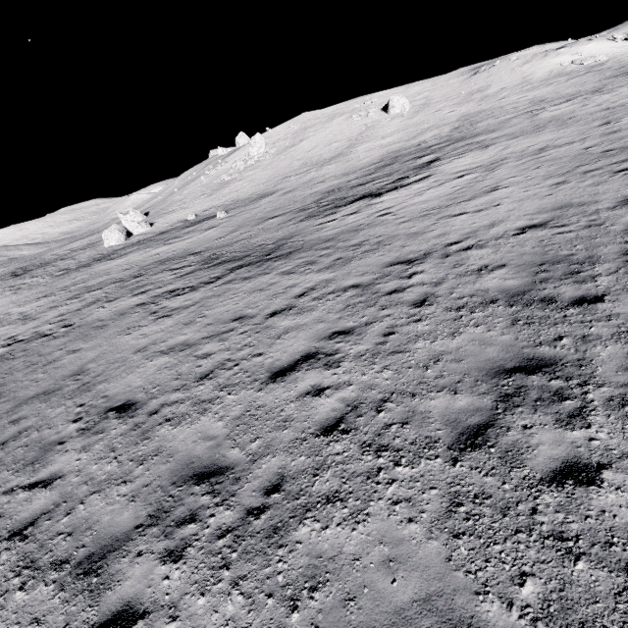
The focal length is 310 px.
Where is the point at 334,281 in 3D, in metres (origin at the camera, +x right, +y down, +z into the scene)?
(0.69, -1.13, 10.81)

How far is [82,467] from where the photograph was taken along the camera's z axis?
21.4ft

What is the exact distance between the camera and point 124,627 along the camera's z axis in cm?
379

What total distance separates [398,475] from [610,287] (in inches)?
235

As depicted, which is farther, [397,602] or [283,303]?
[283,303]

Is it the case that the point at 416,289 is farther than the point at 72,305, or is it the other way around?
the point at 72,305

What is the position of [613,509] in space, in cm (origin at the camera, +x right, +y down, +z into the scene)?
(321, 210, 336)

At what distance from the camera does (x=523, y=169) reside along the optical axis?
15344 millimetres

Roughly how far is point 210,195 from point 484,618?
5170 cm

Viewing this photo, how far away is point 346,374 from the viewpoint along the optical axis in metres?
6.56

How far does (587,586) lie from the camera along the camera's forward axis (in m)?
2.94

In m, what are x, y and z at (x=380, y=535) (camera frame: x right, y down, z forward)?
(0.81, 2.69, 3.82)

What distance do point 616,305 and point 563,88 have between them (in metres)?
40.0

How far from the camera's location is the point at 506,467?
405cm

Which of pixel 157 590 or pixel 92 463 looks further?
pixel 92 463

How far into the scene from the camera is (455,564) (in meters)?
3.37

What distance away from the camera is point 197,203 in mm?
45938

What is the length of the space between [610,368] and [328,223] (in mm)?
14627

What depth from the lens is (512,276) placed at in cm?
786

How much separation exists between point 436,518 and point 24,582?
6.08 meters

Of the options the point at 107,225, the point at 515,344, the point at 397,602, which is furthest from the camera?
the point at 107,225

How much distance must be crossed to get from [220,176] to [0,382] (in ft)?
165

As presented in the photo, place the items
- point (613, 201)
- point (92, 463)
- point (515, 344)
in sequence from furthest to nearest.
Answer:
point (613, 201) → point (92, 463) → point (515, 344)
